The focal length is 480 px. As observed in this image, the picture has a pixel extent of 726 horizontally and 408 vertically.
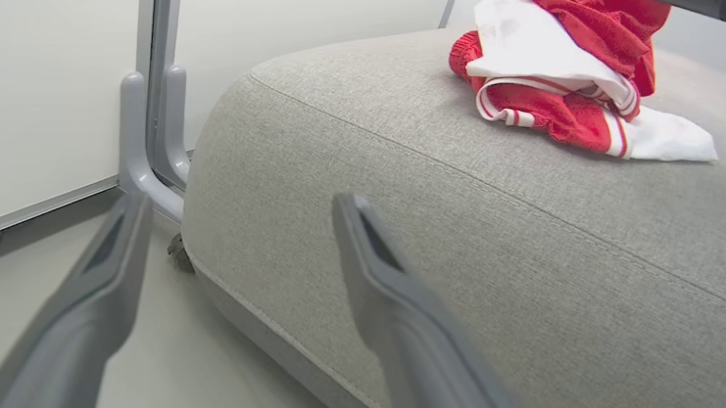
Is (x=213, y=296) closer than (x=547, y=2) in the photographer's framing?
No

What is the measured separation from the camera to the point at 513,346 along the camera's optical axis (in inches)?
13.28

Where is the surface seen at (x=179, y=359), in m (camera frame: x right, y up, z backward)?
(-0.211, -0.184, -0.537)

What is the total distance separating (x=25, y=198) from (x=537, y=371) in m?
0.588

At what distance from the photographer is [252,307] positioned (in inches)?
18.58

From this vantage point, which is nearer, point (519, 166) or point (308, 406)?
point (519, 166)

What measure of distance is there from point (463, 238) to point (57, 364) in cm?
30.3

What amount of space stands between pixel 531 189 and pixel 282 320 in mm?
245

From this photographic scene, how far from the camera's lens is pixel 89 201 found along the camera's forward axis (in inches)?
28.36

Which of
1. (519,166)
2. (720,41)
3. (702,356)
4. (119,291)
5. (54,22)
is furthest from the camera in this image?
(720,41)

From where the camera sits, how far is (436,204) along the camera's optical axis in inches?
13.83

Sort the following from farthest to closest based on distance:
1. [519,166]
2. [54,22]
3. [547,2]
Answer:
[54,22]
[547,2]
[519,166]

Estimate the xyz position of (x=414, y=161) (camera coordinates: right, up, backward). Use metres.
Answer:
(0.037, 0.031, -0.363)

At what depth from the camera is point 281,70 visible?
44.6cm

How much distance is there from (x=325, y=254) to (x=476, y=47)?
216mm

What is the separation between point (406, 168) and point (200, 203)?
0.228 m

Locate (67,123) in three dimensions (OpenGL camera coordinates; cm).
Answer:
(-37.6, 10.2, -54.8)

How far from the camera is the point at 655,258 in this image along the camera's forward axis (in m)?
0.315

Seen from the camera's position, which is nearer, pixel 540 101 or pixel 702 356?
pixel 702 356

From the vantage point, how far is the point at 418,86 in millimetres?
429

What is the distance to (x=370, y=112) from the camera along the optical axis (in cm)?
39.4

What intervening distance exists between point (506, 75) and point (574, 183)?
0.297ft

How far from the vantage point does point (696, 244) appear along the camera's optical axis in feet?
1.054
